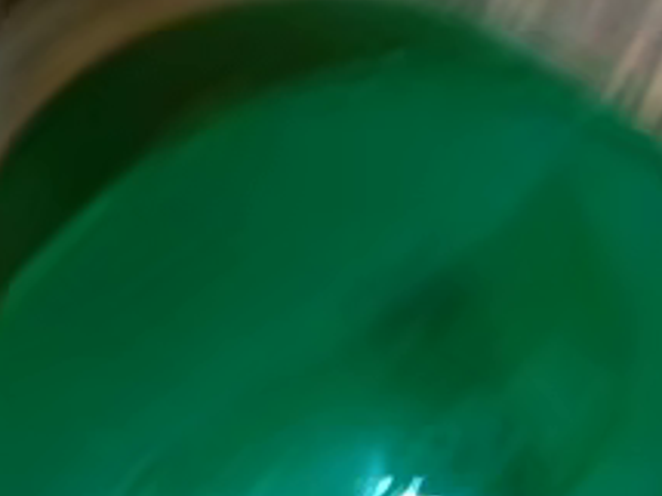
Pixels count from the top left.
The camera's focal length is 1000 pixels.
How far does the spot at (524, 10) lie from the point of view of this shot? 15.3 cm
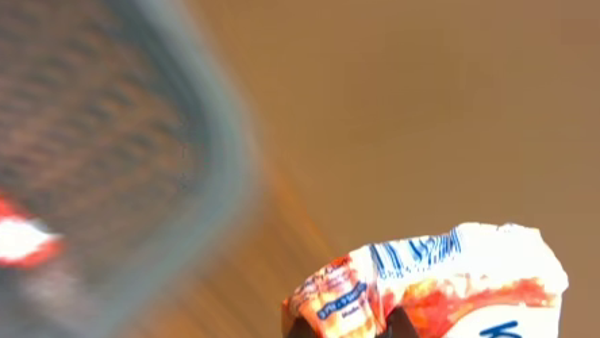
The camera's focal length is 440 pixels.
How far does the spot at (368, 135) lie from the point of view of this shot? 62.9 cm
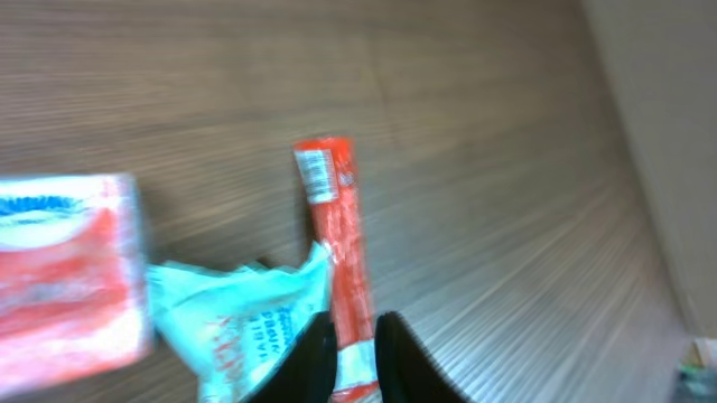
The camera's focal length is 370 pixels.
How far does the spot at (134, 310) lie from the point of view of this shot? 13.2 cm
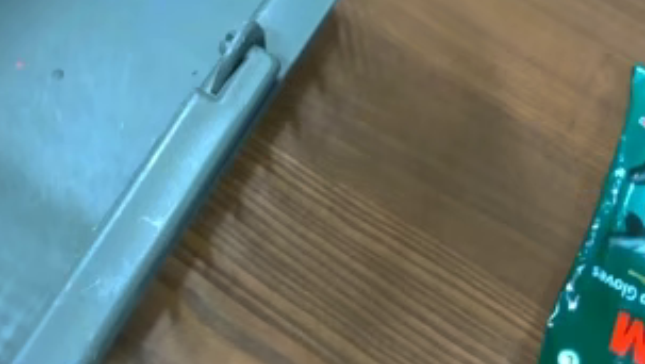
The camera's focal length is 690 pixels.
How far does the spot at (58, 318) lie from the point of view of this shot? 14.9 cm
